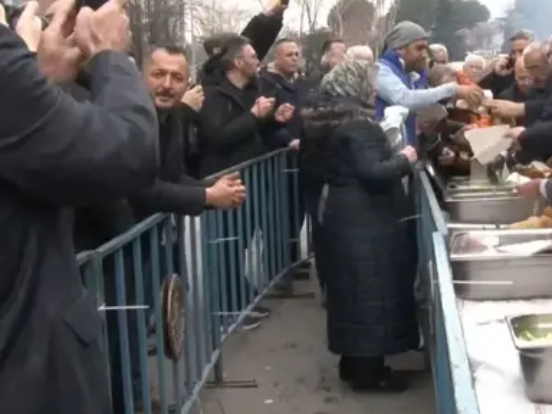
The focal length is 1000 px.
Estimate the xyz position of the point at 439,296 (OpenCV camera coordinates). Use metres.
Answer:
(0.46, 0.25, 2.82)

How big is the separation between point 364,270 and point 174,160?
129cm

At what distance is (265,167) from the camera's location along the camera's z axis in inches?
282

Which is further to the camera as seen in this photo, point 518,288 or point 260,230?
point 260,230

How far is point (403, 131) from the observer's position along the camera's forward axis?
6.26 meters

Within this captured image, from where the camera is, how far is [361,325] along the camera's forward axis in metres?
5.42

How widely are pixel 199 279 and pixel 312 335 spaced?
5.34 feet

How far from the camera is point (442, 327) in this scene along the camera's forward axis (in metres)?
2.62

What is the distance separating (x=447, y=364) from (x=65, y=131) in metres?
1.13

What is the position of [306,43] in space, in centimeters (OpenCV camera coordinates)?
(94, -496, 3035)

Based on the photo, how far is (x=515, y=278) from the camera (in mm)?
3340

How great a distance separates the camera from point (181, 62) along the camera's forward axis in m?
4.90

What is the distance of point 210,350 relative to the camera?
5.62m

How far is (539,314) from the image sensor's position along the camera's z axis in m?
2.72

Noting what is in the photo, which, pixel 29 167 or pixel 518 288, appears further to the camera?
pixel 518 288

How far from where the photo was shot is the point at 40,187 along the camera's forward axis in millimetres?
1651

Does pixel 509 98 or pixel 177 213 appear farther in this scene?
pixel 509 98

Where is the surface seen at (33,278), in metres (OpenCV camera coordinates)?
(-0.42, 0.12, 1.74)

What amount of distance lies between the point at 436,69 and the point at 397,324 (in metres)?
3.58

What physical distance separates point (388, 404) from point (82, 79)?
12.2 ft

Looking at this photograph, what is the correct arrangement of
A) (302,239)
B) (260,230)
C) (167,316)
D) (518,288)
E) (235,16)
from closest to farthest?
(518,288), (167,316), (260,230), (302,239), (235,16)

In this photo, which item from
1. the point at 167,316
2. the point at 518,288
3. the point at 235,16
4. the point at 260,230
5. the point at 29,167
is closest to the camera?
the point at 29,167

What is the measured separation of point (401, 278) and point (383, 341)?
0.36 metres
